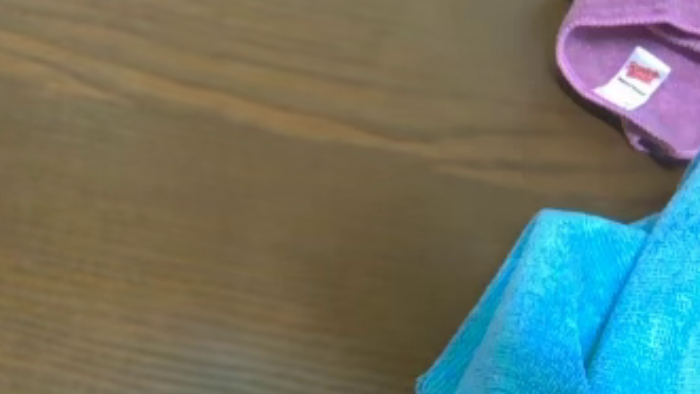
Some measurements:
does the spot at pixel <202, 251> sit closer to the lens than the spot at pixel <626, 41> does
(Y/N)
Y
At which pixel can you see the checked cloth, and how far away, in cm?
not in view
